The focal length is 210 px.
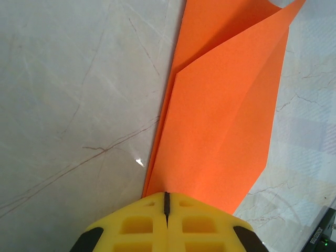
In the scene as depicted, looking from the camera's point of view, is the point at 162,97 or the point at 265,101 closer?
the point at 162,97

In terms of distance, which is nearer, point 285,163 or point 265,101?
point 265,101

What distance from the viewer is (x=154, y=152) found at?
0.280 feet

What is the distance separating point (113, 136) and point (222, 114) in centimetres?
6.0

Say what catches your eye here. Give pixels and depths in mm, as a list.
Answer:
- paper [225,120]: 110 mm

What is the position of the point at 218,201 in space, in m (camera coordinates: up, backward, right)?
(-0.046, -0.126, 0.033)

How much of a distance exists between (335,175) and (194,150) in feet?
1.347

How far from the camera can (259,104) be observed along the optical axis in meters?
0.133

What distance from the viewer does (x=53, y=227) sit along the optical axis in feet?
0.214

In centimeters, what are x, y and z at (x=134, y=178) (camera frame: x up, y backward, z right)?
(-2.1, -8.2, -1.2)

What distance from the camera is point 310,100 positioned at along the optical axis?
19.9 centimetres

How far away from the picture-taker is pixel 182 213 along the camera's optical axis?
0.071 metres

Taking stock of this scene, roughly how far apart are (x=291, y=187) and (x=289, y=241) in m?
0.092

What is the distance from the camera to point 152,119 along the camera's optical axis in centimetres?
8.2

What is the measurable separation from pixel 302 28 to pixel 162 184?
0.519ft

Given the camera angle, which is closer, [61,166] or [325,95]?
[61,166]

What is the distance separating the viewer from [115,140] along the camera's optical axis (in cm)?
7.3

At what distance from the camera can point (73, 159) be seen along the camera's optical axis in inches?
2.57
